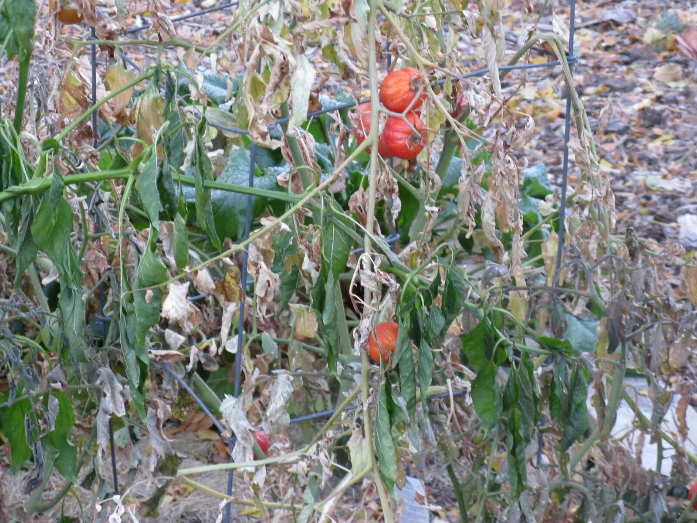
Q: Is the tomato cluster at x=397, y=127's width under 19 cm?
A: Yes.
Q: What depth would a depth sensor at the camera report for the tomato cluster at x=397, y=127, in cm?
A: 147 cm.
Q: What is the real-world size of the ripe red tomato at x=366, y=130 at its longest, in cm?
A: 7 cm.
Q: What's the depth to the ripe red tomato at x=366, y=130, in cm?
A: 152 cm.
